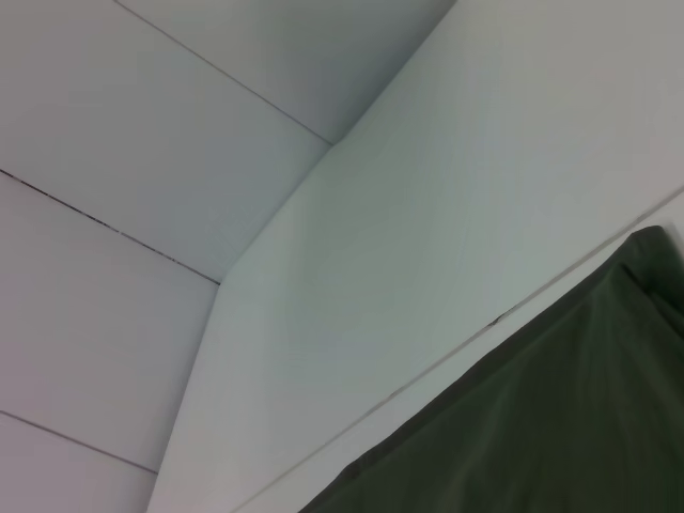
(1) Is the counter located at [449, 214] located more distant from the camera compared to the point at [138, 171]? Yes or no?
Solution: No
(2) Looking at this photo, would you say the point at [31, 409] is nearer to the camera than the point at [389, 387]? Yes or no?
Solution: No
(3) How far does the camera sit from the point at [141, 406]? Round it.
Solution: Approximately 40 inches
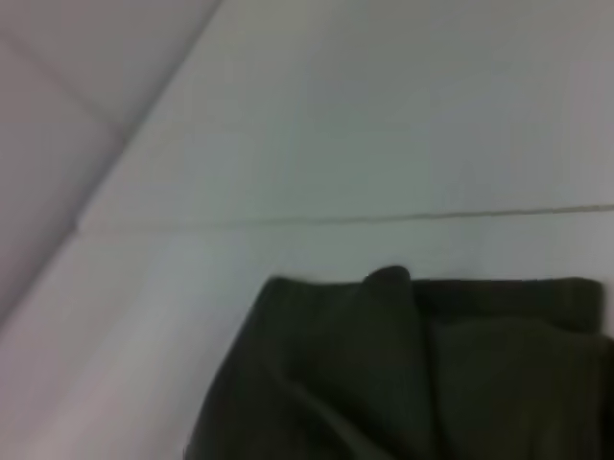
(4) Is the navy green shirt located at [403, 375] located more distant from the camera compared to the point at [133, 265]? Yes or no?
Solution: No
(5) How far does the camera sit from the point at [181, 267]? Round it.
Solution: Approximately 21 inches
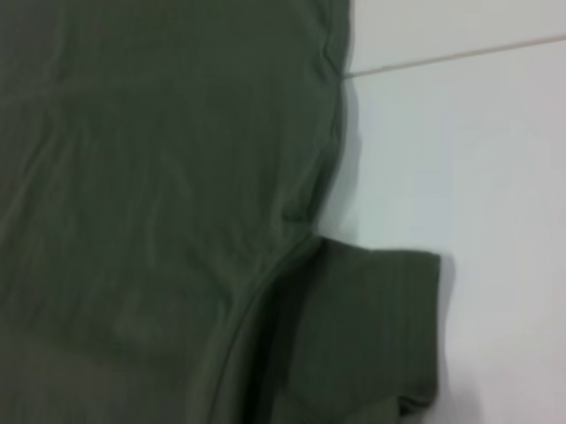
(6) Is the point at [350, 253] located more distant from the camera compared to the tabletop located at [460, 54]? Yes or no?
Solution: No
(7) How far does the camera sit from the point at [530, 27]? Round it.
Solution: Approximately 13 inches
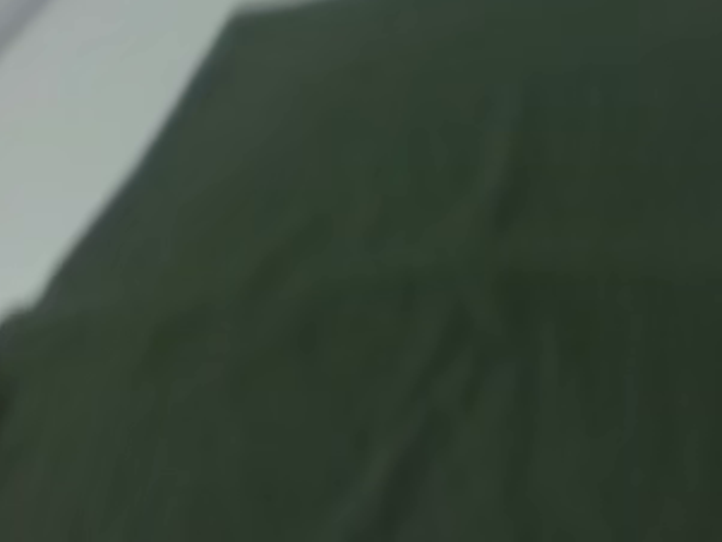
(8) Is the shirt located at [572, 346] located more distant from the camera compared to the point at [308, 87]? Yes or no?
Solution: No
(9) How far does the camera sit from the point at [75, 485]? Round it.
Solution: Approximately 22 inches
